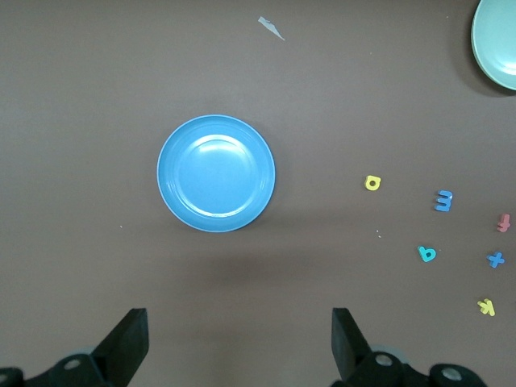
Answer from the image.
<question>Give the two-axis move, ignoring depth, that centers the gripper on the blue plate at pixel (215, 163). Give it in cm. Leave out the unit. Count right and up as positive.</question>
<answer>[-6.7, +8.7]</answer>
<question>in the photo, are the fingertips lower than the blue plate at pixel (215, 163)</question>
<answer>yes</answer>
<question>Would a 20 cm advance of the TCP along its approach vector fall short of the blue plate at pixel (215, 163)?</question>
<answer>yes</answer>
